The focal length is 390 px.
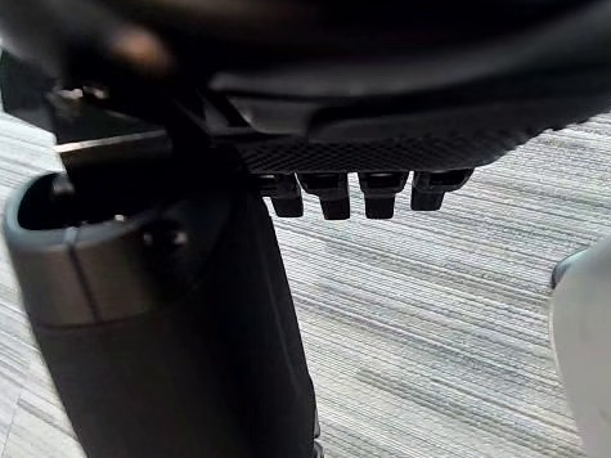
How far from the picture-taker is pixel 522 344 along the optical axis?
1.617 ft

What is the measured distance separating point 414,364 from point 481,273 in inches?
6.42

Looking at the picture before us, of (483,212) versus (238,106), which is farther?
(483,212)

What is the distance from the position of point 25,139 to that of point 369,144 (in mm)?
1094

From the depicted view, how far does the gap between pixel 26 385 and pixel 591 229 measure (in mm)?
1051

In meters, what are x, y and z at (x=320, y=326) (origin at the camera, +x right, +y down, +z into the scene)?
(0.026, 0.153, 0.601)

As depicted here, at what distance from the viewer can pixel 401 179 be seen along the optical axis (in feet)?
0.34

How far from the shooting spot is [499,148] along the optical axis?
0.07m

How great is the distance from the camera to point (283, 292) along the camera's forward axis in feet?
0.24

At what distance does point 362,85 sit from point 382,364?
0.56 meters

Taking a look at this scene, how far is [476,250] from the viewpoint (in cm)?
54.0

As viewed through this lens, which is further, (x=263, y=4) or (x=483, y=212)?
(x=483, y=212)

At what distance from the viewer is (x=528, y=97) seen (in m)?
0.05

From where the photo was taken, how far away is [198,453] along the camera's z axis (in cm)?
5.2

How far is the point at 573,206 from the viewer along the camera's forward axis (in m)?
0.51

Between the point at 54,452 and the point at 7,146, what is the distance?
67.7 cm

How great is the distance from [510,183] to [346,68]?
573 millimetres

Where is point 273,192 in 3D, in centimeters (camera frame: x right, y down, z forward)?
(-0.8, -0.9, 10.0)

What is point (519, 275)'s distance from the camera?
1.683 feet

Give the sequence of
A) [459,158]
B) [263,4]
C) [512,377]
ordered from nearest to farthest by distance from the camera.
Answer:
[263,4] < [459,158] < [512,377]

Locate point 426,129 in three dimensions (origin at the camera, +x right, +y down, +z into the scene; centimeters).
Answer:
(1.9, -1.6, 6.1)

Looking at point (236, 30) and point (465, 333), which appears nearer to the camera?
point (236, 30)

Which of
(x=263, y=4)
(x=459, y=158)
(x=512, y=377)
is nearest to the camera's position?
(x=263, y=4)
